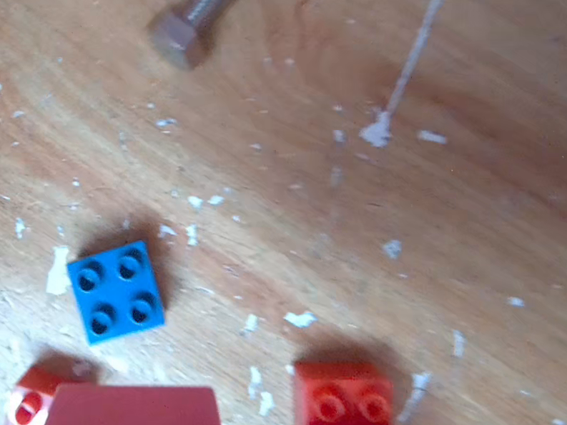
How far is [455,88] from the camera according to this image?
219mm

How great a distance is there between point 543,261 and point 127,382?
171 millimetres

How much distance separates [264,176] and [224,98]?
34mm

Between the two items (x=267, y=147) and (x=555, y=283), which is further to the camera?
(x=555, y=283)

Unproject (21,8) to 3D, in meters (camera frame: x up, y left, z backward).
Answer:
(0.081, 0.108, -0.181)

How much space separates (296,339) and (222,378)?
34 mm

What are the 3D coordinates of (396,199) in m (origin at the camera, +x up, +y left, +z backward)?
(0.005, -0.041, -0.215)

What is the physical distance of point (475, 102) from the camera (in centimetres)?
22.0

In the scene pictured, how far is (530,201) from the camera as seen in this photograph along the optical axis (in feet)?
0.741

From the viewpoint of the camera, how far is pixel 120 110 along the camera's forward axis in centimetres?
19.1

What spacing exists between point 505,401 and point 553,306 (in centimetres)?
3.9

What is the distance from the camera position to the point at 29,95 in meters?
0.182

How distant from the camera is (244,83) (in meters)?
0.201

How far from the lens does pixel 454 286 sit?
221mm

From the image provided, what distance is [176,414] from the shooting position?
3.11 inches

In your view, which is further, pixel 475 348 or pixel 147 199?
pixel 475 348

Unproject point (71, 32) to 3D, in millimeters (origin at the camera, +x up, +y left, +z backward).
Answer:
(71, 87, -185)

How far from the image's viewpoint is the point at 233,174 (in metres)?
0.201

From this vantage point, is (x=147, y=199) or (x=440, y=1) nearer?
(x=147, y=199)

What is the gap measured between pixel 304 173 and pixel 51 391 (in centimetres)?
13.1

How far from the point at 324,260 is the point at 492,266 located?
6.4 centimetres
